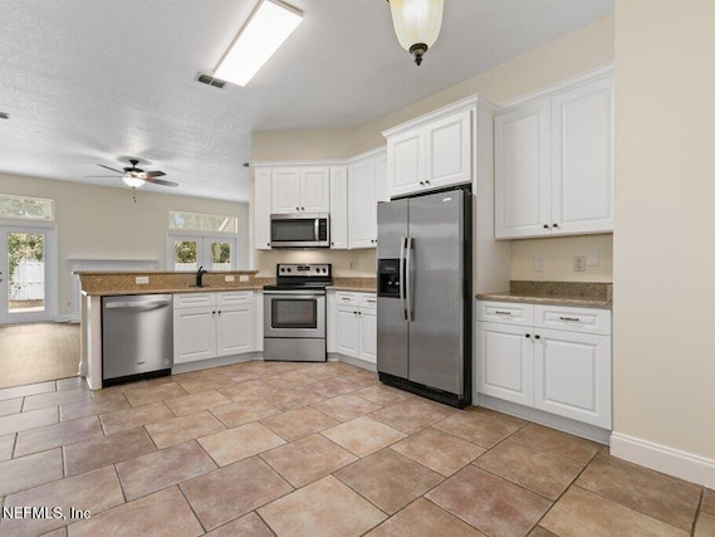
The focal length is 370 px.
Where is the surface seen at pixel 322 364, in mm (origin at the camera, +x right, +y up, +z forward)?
(-414, -1117, 4330)

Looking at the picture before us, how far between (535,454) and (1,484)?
2.96 meters

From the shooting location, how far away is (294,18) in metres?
2.69

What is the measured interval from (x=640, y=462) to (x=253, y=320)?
3.73m

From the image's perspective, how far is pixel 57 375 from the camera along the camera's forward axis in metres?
3.84

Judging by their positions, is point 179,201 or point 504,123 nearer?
point 504,123

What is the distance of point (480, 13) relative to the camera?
272 cm

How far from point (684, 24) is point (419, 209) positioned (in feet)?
6.24

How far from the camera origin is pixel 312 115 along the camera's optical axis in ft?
14.9

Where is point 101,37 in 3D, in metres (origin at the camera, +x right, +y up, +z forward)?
(-2.06, 1.85, 2.94)

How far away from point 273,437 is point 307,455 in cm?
36

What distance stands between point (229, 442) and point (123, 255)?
757cm

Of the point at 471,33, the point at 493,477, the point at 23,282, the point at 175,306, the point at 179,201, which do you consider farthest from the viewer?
the point at 179,201

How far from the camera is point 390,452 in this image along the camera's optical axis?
2.29 meters

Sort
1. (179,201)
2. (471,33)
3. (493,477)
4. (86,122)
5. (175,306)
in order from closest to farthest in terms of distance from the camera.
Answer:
(493,477), (471,33), (175,306), (86,122), (179,201)

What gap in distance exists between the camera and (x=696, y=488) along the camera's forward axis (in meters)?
1.93

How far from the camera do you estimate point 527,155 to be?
119 inches

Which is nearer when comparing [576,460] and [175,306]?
[576,460]

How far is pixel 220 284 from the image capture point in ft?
15.2

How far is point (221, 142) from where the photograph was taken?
18.0ft

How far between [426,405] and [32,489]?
2529 mm

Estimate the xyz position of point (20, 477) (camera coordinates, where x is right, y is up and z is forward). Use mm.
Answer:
(-1820, -1127, 1975)

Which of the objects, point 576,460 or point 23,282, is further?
point 23,282
